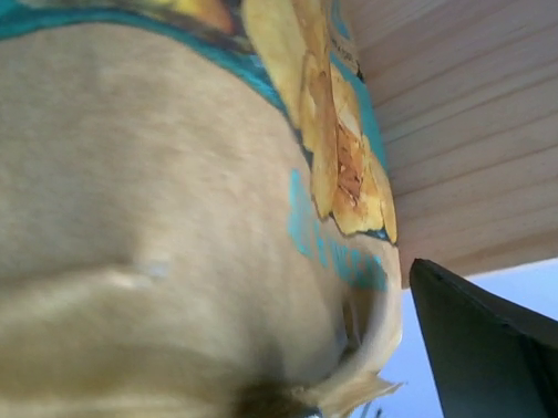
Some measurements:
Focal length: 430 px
[request] Depth of point (421, 44) from the viewer, in inches? Roughly is fine. Digits only.
[reply] 8
[request] Point (457, 143) is how far from point (421, 44), in inches? Roughly is fine. Digits only.
[reply] 2
[request] Point (528, 135) is how far from the camera, in inches? Roughly is fine. Digits only.
[reply] 7
